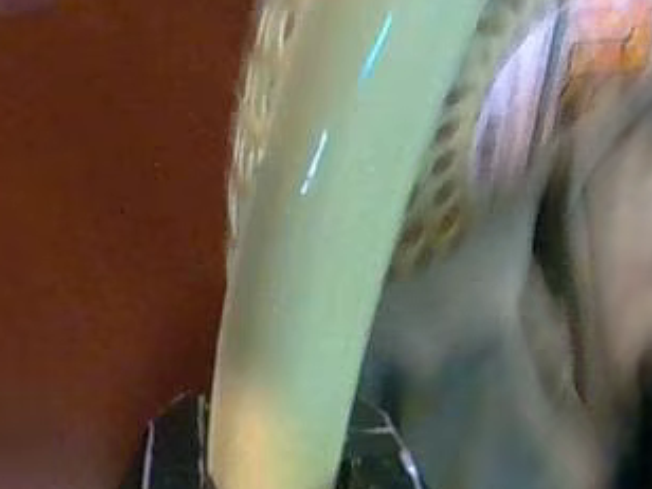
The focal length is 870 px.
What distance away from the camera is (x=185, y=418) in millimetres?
83

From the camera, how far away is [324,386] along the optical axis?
0.071 metres

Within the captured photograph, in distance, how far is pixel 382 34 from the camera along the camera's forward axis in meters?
0.065

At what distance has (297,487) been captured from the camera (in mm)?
75

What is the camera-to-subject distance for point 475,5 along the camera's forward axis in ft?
0.226

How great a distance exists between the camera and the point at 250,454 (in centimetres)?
7.3

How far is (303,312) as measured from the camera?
0.069 m

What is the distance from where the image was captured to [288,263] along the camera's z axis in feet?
0.221
